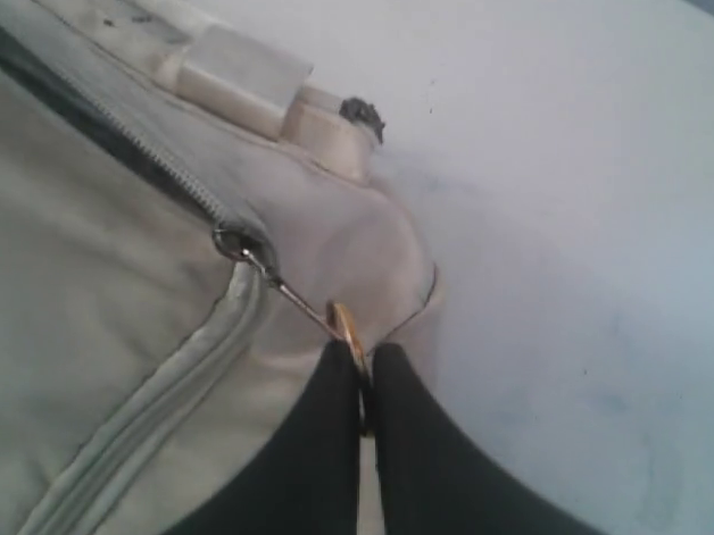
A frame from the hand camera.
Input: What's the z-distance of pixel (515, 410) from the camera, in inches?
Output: It's about 14.1 inches away.
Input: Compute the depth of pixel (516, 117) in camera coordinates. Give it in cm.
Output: That's 40.5 centimetres.
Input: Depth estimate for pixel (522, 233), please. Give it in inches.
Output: Depth: 15.2 inches.
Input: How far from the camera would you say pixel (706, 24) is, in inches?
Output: Looks like 18.4 inches.
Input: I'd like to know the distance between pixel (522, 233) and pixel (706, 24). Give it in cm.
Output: 26.9 centimetres or so.
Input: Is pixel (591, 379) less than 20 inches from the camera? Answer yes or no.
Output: Yes
